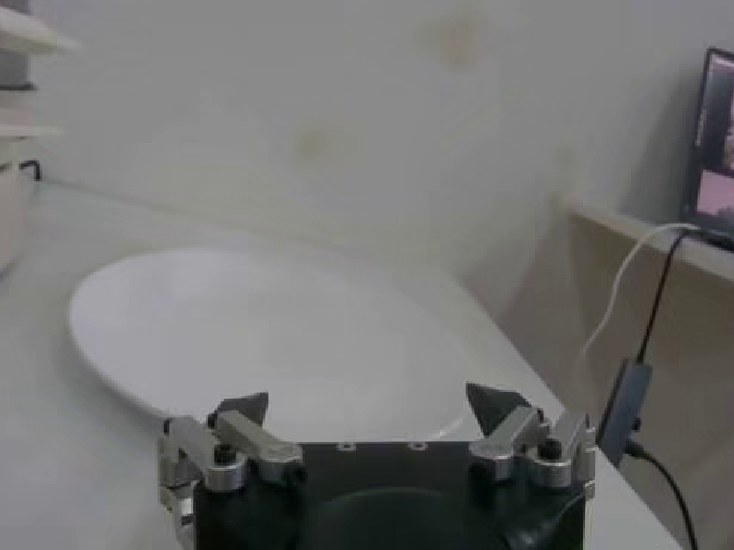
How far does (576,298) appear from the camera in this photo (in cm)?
80.3

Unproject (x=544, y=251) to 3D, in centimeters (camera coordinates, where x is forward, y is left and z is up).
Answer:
(77.9, -27.7, 3.6)

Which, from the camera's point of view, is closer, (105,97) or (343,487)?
(343,487)

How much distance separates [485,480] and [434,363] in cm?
26.4

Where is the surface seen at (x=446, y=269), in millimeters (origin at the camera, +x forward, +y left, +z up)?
(767, -122, 8)

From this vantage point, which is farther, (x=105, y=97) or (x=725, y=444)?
(x=725, y=444)

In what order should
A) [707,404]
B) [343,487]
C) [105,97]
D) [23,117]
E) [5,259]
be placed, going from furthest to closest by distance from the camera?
[707,404]
[105,97]
[5,259]
[23,117]
[343,487]

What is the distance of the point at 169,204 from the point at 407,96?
367 millimetres

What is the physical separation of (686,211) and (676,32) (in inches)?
10.23

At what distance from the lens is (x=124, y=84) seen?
0.646m

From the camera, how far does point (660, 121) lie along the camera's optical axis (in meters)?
0.743

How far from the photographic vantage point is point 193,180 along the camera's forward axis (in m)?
0.688

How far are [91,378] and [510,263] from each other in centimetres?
62.7

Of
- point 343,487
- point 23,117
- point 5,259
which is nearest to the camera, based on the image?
point 343,487

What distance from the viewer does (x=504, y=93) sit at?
27.82 inches

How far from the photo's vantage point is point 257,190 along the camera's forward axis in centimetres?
70.3

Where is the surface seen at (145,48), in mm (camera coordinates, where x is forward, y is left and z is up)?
(644, 294, 300)

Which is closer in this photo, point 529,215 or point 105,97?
point 105,97

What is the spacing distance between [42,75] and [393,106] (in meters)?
0.472

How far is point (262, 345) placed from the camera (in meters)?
0.389

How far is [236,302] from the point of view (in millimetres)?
446

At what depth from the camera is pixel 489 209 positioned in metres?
0.751

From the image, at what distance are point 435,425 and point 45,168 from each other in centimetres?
64.5
